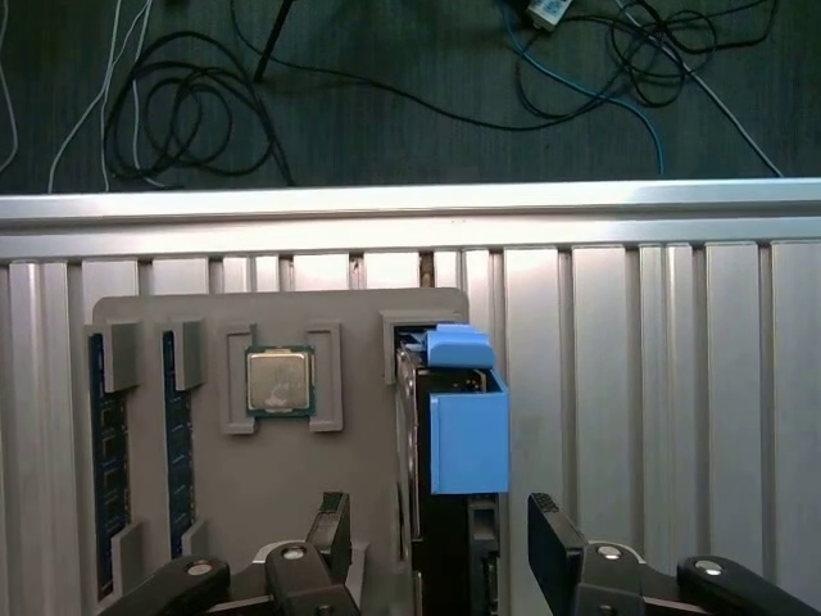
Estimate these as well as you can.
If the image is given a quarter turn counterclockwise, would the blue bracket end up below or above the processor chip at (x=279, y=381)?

above

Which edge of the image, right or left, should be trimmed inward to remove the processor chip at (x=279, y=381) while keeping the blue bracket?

left

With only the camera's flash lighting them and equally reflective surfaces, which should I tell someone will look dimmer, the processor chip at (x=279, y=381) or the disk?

the processor chip

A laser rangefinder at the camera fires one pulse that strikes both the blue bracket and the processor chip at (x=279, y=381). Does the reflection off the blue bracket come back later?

no

